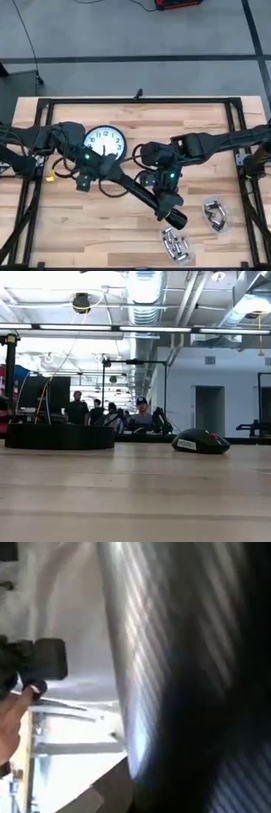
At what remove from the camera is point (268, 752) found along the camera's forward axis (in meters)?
0.05

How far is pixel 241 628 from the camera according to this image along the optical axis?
43 mm

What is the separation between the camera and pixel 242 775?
0.05 m

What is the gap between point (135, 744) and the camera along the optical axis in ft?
0.20

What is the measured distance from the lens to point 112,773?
81mm

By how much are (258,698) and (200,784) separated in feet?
0.06

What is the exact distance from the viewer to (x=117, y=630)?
54mm

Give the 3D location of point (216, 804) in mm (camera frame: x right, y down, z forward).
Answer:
(13, 20, 57)

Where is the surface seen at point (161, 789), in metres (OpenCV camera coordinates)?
(0.004, 0.019, 0.062)

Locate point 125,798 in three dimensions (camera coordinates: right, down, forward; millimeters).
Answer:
(-2, 22, 69)

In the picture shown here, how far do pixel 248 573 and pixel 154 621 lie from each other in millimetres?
13

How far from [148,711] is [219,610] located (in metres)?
0.02

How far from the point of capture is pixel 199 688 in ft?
0.16

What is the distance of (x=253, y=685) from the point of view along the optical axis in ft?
0.15

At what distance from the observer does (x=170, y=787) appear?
0.06 meters
